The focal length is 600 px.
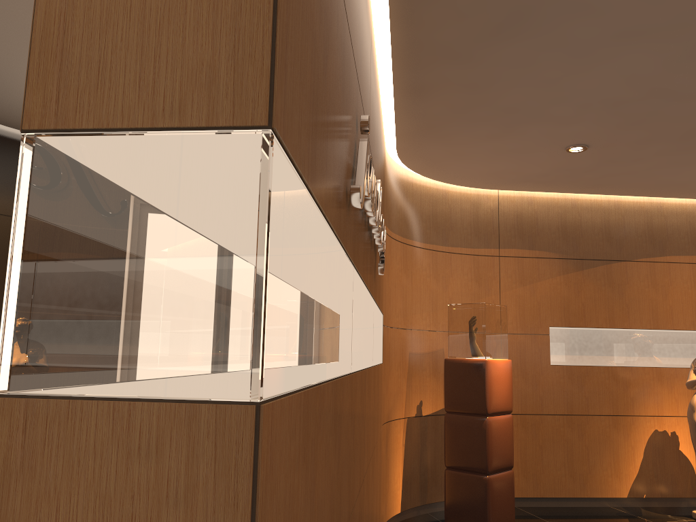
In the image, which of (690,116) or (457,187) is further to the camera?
(457,187)

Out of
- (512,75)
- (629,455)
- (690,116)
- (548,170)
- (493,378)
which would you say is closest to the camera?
(512,75)

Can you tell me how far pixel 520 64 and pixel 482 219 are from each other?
296 cm

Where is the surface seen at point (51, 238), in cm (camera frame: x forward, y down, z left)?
(91, -3, 45)

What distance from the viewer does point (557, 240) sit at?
6.62 meters

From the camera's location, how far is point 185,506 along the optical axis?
83 cm

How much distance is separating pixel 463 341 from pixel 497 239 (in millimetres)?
1548

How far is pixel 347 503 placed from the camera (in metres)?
2.08

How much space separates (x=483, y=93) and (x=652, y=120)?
1433 millimetres

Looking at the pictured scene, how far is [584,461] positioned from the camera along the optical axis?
6.28 metres

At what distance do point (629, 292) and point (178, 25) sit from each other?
21.7 feet

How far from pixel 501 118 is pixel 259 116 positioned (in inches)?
157

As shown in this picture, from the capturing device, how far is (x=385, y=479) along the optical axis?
16.9 feet

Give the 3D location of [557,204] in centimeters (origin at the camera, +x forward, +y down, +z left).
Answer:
(668, -62, -232)

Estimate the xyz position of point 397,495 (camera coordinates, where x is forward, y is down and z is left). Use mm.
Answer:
(5454, 2125, -452)

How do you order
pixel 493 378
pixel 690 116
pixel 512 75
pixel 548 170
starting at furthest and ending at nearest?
pixel 548 170 > pixel 493 378 > pixel 690 116 > pixel 512 75

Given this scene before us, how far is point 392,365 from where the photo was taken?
18.0 ft

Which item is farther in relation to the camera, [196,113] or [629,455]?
[629,455]

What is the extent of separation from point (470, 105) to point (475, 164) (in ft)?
4.51

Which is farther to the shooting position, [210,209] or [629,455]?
[629,455]

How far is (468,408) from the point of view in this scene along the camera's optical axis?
17.5 feet

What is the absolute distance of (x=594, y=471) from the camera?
20.6ft

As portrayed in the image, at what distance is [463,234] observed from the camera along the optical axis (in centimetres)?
647
